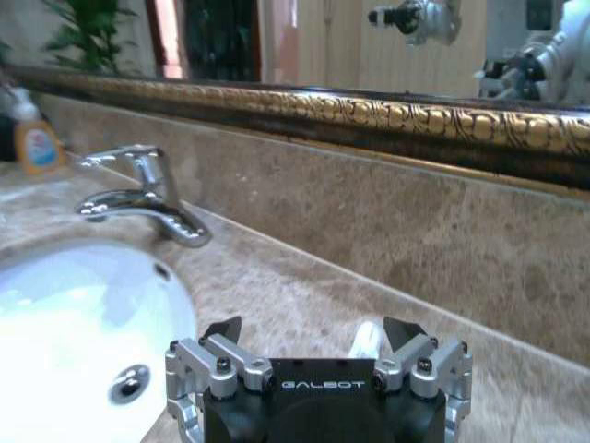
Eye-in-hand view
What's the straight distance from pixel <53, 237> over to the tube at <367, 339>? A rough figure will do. 0.53 m.
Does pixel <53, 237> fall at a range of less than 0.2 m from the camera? No.
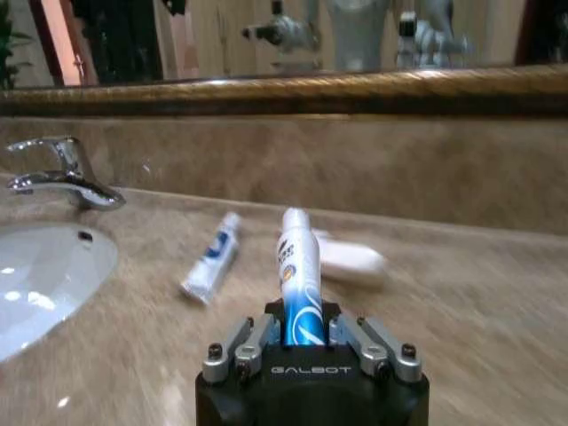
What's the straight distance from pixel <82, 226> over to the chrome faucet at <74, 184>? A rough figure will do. 0.07 m.
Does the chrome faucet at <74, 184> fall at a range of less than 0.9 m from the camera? Yes.
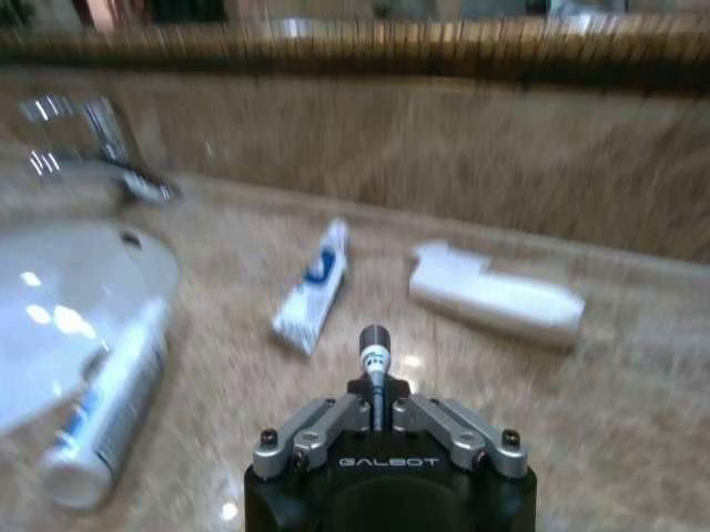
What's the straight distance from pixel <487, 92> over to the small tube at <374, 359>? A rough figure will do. 0.29 m.
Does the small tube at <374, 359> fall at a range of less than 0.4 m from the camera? Yes.
